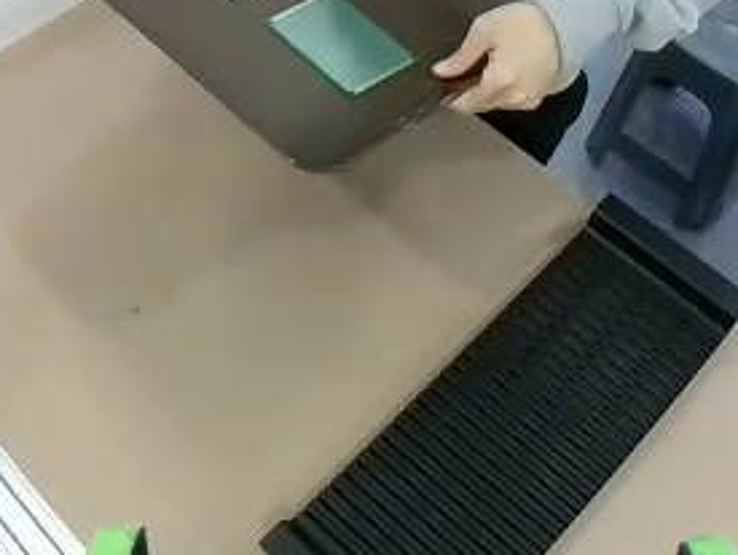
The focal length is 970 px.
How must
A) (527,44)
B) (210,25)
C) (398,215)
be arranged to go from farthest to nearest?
1. (398,215)
2. (210,25)
3. (527,44)

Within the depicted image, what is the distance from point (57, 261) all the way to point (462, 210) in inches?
16.40

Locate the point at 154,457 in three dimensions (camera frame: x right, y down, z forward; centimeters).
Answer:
(-19.5, 16.2, 84.6)

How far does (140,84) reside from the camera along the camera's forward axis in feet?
3.455

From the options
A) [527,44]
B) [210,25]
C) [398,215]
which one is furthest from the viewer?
[398,215]

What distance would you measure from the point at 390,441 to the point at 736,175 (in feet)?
4.407

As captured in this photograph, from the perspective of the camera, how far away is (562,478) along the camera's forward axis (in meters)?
0.815

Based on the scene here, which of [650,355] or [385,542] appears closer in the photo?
[385,542]

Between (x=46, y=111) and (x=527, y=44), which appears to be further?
(x=46, y=111)

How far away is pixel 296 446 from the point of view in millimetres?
850

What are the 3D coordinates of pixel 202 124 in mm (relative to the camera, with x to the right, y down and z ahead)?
(-182, -167, 1028)

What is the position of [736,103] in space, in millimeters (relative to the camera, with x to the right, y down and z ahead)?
(689, -329, 1694)

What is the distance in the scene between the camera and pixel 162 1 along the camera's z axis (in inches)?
33.82

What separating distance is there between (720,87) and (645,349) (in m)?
1.013

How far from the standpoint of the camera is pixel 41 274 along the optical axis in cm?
93.7

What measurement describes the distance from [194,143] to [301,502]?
411 mm

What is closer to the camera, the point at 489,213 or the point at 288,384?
the point at 288,384

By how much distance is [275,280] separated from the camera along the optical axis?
3.063 ft

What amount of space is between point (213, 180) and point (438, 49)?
28.6cm

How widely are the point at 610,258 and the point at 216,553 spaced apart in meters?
0.465

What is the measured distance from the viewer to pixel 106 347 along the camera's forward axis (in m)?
0.899

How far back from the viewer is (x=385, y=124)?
77.2cm

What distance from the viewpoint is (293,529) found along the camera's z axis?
780 mm
